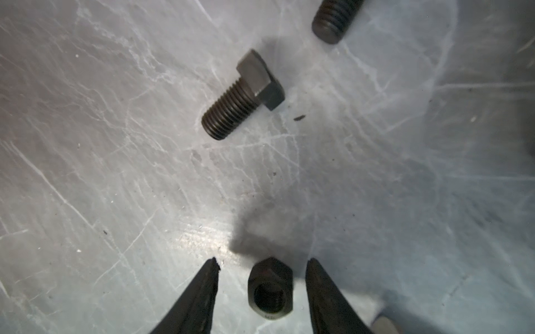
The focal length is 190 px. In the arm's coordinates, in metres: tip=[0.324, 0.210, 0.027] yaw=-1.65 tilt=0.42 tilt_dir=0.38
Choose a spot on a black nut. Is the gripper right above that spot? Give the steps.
Black nut: at (270, 284)
Where the gripper would land: (262, 259)
Offset right in the image ≈ 0.005 m
Offset up in the image ≈ -0.011 m
Image right, in the arm's axes = (cos(yaw), sin(yaw)) = (cos(-1.65), sin(-1.65)) = (-0.079, -0.997)
Image up, in the arm's axes = (-sin(yaw), cos(yaw)) = (0.997, -0.079)
Move = offset right × image right + offset up × image up = 0.005 × (-0.079, -0.997) + (-0.011) × (0.997, -0.079) = (-0.011, -0.004) m
New position = tip + move = (0.324, 0.210) + (-0.011, -0.004) = (0.313, 0.206) m
Distance to move = √((-0.011)² + (-0.004)²) = 0.012 m
Lined up (within 0.02 m)? 0.012 < 0.02, so yes
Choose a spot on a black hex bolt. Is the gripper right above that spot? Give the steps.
Black hex bolt: at (257, 88)
Where the gripper would land: (262, 259)
Offset right in the image ≈ 0.002 m
Offset up in the image ≈ 0.080 m
Image right, in the arm's axes = (cos(yaw), sin(yaw)) = (cos(-1.65), sin(-1.65)) = (-0.079, -0.997)
Image up, in the arm's axes = (-sin(yaw), cos(yaw)) = (0.997, -0.079)
Move = offset right × image right + offset up × image up = 0.002 × (-0.079, -0.997) + 0.080 × (0.997, -0.079) = (0.080, -0.008) m
New position = tip + move = (0.324, 0.210) + (0.080, -0.008) = (0.404, 0.202) m
Distance to move = √(0.080² + (-0.008)²) = 0.080 m
Lined up (within 0.02 m)? 0.080 ≥ 0.02, so no
